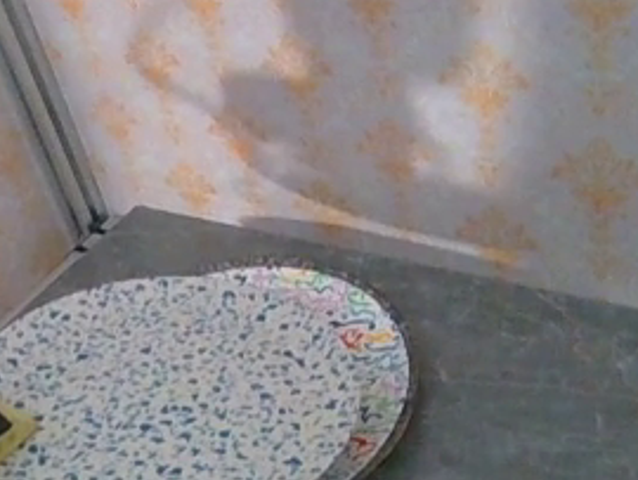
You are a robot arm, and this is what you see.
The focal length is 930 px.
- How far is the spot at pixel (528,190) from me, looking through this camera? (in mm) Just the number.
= 643
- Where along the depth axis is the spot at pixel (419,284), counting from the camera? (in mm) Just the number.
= 709
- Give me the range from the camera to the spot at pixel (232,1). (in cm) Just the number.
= 67.4
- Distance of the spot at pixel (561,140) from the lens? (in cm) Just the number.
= 60.7
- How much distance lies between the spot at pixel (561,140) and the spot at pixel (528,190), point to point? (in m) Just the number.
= 0.047
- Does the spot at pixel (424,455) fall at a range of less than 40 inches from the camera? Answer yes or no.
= yes
